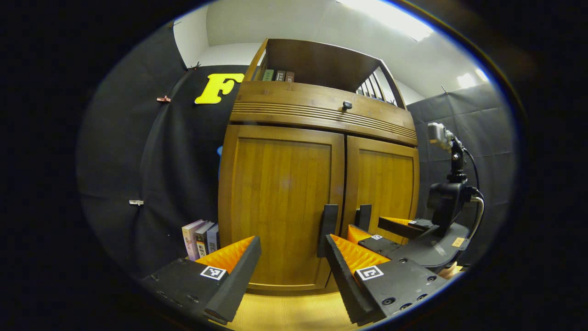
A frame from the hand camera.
So is the spot at pixel (195, 225) further from the camera than 100cm, would you say?
no

Judging from the image, how far is the spot at pixel (251, 185) from the spot at pixel (211, 122)? No need to be exact. Answer in a sentence.
The actual distance between the spot at pixel (251, 185) and the spot at pixel (211, 122) is close to 66cm.

Which is nearest the camera out of the round knob at (347, 105) and the spot at pixel (211, 122)? Answer in a sentence.
Of the round knob at (347, 105) and the spot at pixel (211, 122), the lower depth value goes to the round knob at (347, 105).

How much is the distance from the round knob at (347, 105) to the spot at pixel (249, 137)? No need to be exact. Answer in a sentence.
The actual distance between the round knob at (347, 105) and the spot at pixel (249, 137) is close to 26cm.

How far does the spot at pixel (372, 135) lie from the point of view of this shot? No need to be exact. Answer in a sentence.
The spot at pixel (372, 135) has a depth from the camera of 34cm.

Find the distance between the spot at pixel (249, 137) and the camera. No need to be exact. Answer in a sentence.
The spot at pixel (249, 137) sits 31cm from the camera.

The spot at pixel (268, 111) vs the spot at pixel (332, 225): is the first one farther from the camera?
yes

Depth estimate for the spot at pixel (251, 185), please. No need to be exact. Answer in a sentence.
The spot at pixel (251, 185) is at a depth of 30cm.

